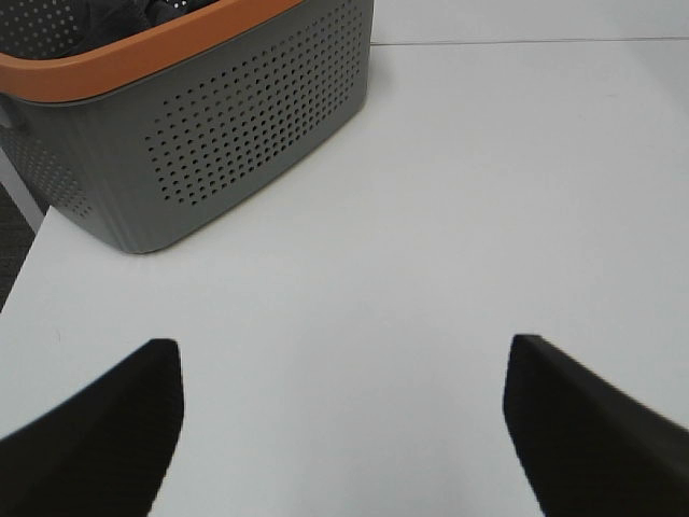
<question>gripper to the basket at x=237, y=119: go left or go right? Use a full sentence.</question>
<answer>Relative to the end effector, the basket at x=237, y=119 falls on the left.</answer>
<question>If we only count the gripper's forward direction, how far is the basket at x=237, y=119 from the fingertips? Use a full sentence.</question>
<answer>The remaining forward travel before the fingers are even with the basket at x=237, y=119 is 13.5 inches.</answer>
